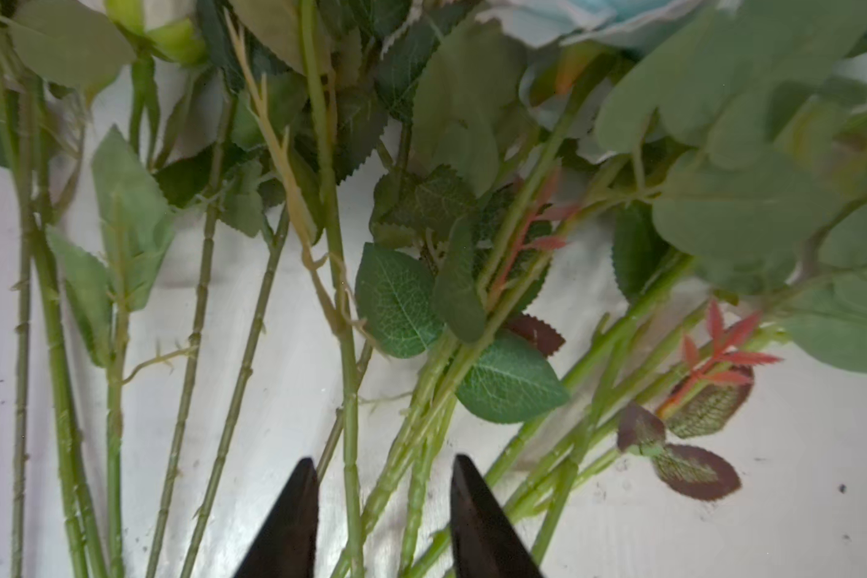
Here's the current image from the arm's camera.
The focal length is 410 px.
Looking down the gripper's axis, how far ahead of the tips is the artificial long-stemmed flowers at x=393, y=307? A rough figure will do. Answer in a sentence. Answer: Counting only the direction the gripper points, the artificial long-stemmed flowers at x=393, y=307 is ahead of the jaw tips by 0.06 meters.
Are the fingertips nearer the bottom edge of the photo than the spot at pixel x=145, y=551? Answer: No.
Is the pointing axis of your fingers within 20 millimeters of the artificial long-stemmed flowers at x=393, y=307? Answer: Yes.
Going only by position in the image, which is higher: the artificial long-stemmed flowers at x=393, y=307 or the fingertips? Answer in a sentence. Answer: The artificial long-stemmed flowers at x=393, y=307 is higher in the image.
